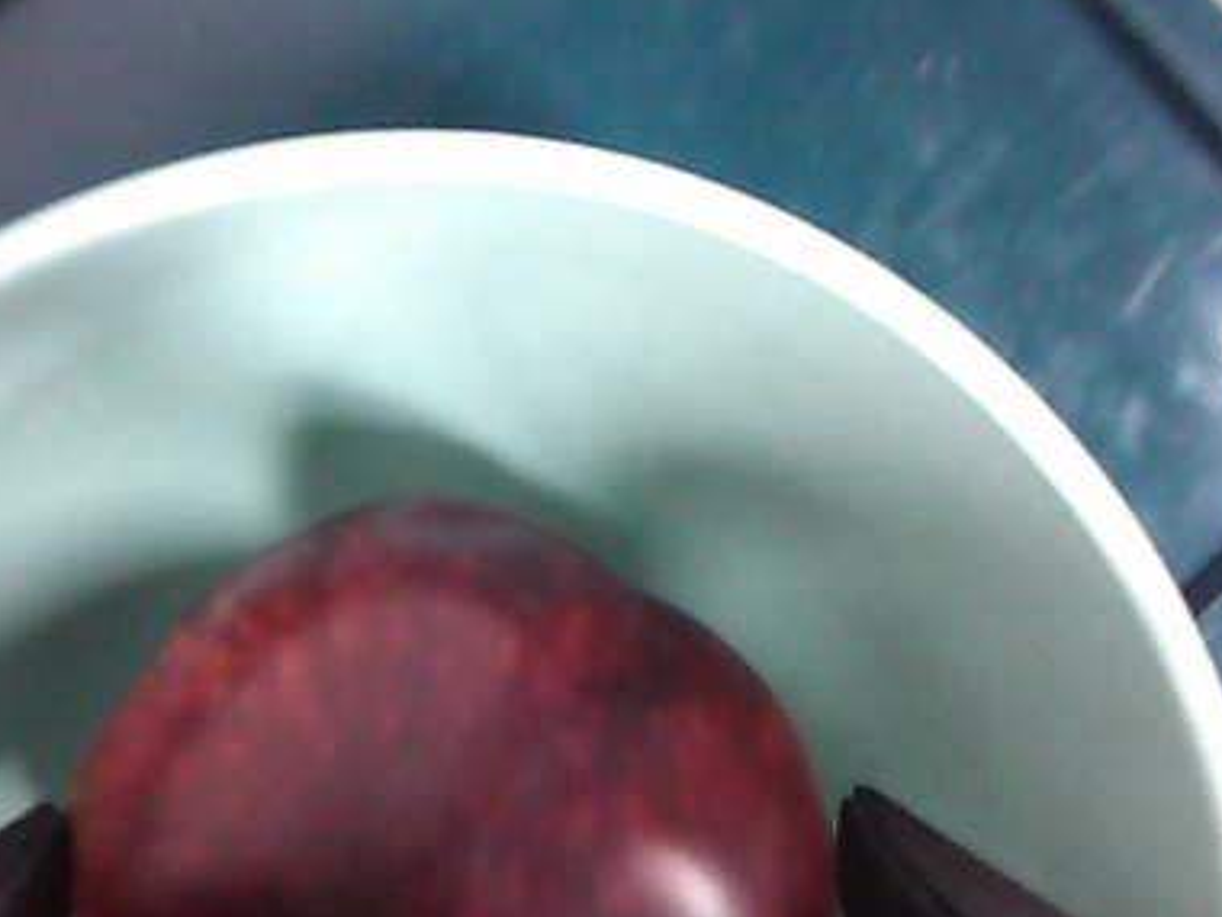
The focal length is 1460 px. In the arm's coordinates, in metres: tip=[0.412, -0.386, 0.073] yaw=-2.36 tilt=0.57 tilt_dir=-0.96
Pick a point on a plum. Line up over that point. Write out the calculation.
Plum: pixel (455, 876)
Going straight down, the gripper lands at: (473, 839)
Gap right in the picture ≈ -0.004 m
Gap up in the picture ≈ -0.001 m
Picture right, in the arm's axes = (cos(yaw), sin(yaw)) = (cos(-2.36), sin(-2.36)) = (-0.710, -0.704)
Picture up, in the arm's axes = (-sin(yaw), cos(yaw)) = (0.704, -0.710)
Move = gap right · picture right + gap up · picture up = -0.004 · (-0.710, -0.704) + (-0.001) · (0.704, -0.710) = (0.002, 0.004) m
Goal = tip + move = (0.412, -0.386) + (0.002, 0.004) = (0.414, -0.382) m
Distance to move = √(0.002² + 0.004²) = 0.004 m
Already lined up (within 0.02 m)? 0.004 < 0.02, so yes
